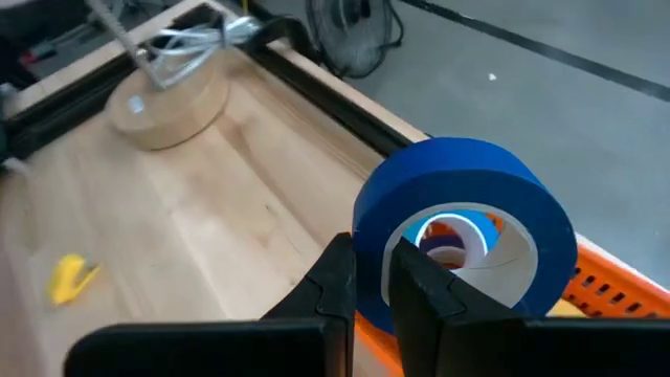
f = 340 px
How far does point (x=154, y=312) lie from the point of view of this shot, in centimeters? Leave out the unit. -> 27.5
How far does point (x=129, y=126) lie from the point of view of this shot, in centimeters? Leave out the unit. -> 37.3
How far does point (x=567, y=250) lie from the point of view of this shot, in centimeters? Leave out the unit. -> 9.2
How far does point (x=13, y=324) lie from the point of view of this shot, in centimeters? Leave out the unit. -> 29.6
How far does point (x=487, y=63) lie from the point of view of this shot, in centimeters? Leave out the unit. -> 157.3
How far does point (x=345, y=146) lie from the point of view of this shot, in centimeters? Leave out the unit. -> 33.3
